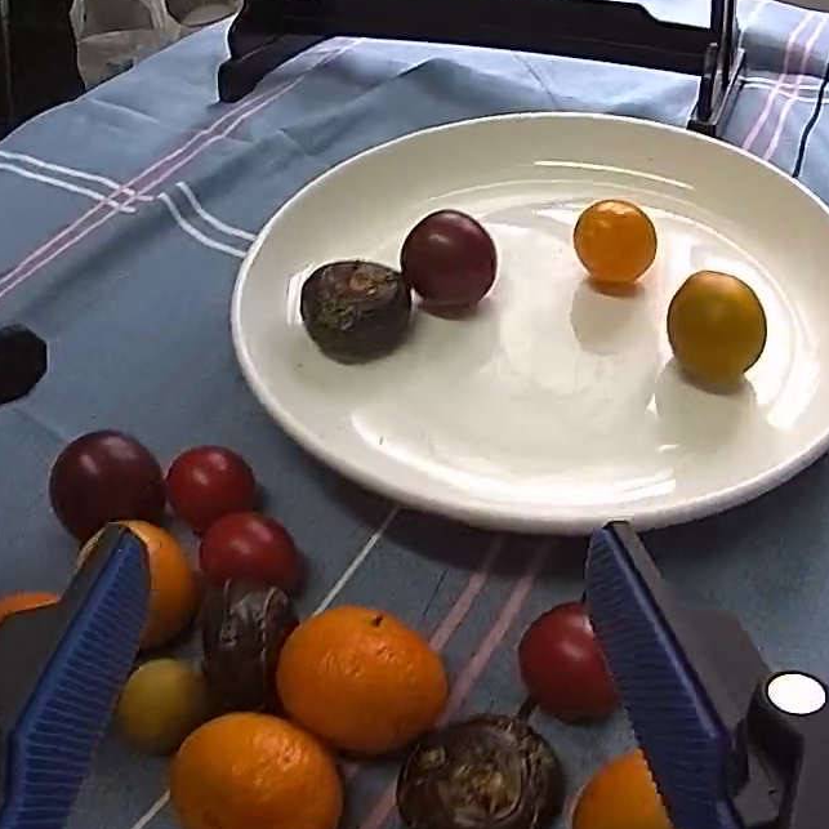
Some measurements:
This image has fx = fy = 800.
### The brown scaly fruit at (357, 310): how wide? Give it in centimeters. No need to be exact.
Something like 4 cm.

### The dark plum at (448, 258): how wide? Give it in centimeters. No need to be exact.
Something like 4 cm.

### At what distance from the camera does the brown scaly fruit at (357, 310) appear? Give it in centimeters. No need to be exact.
Looks like 30 cm.

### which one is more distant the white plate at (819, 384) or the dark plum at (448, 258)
the dark plum

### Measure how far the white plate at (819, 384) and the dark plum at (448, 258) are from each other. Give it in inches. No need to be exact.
About 6 in apart.

